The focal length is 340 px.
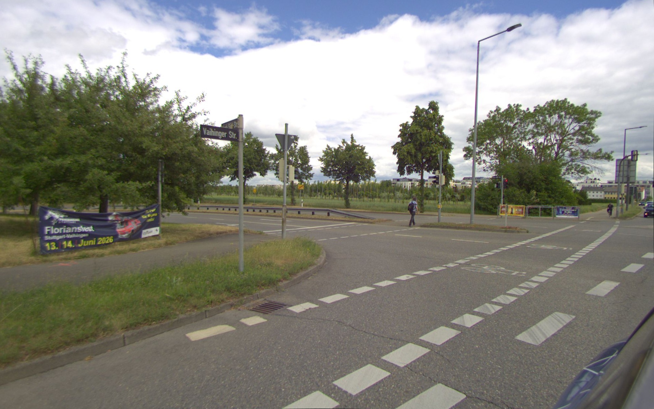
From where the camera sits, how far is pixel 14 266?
6615 millimetres

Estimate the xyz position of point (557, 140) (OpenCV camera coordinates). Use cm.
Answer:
(2965, -724, 4263)

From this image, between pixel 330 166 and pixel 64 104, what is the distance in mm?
32615

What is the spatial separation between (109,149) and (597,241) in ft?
57.2

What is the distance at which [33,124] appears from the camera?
10.1 metres

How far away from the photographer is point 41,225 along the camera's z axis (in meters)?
7.21

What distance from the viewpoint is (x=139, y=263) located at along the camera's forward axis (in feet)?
23.2

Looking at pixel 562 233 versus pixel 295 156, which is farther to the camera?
pixel 295 156

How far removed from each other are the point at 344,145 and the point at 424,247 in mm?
31993

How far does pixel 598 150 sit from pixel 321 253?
141ft

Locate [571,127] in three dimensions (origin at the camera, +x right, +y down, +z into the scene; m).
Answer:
(28.20, -7.96, 38.37)

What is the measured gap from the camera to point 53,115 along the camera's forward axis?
1161 centimetres

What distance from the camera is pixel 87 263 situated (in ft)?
23.1

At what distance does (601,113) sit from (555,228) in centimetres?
2713

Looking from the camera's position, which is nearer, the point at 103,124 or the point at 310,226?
the point at 103,124

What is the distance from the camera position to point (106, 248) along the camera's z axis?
8704 millimetres

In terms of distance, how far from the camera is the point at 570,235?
49.1 feet

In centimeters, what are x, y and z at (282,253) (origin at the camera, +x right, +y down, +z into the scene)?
(-91, 116, 773)

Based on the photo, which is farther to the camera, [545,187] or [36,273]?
[545,187]

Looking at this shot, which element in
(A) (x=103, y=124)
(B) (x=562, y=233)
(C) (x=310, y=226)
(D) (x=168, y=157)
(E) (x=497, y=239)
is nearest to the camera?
(A) (x=103, y=124)

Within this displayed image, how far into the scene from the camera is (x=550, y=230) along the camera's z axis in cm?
1719

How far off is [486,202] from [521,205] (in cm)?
755

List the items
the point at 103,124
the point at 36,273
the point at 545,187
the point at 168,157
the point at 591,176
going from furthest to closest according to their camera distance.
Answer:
the point at 591,176 → the point at 545,187 → the point at 168,157 → the point at 103,124 → the point at 36,273
